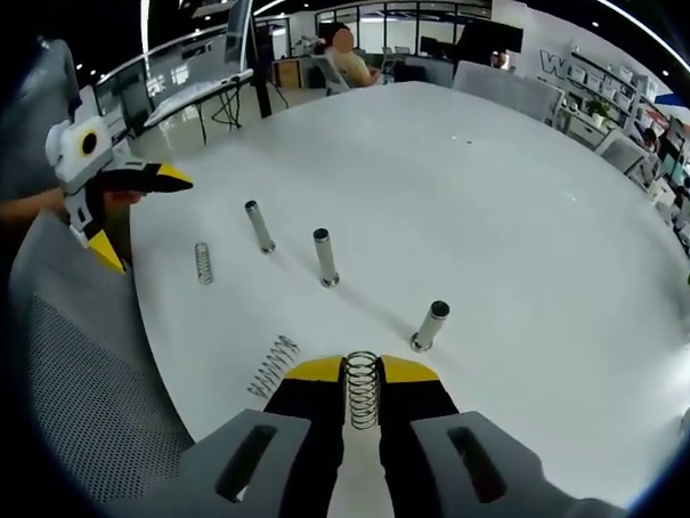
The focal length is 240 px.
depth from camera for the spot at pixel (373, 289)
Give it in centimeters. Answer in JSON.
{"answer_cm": 21}
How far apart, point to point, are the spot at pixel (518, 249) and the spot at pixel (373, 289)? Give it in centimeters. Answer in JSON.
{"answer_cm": 17}
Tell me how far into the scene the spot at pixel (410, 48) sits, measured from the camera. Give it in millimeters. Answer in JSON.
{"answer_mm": 3632}
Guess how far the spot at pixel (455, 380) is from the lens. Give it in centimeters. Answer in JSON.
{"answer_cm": 15}
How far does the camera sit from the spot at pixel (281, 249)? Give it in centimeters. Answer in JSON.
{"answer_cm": 24}
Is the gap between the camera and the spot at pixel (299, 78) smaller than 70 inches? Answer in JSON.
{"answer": false}
